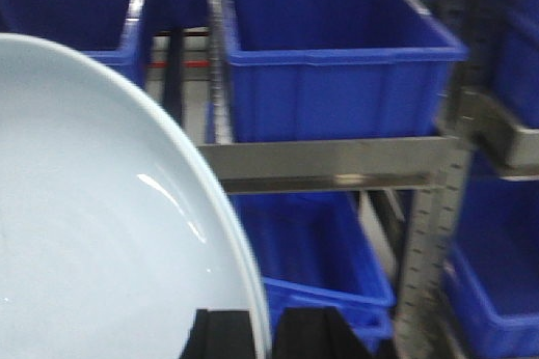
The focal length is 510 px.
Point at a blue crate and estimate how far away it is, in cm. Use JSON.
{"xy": [350, 85], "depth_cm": 77.2}
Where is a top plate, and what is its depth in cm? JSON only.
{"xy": [84, 227], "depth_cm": 15.5}
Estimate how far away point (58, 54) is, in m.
0.145
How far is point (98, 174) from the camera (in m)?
0.150
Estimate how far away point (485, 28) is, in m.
1.029
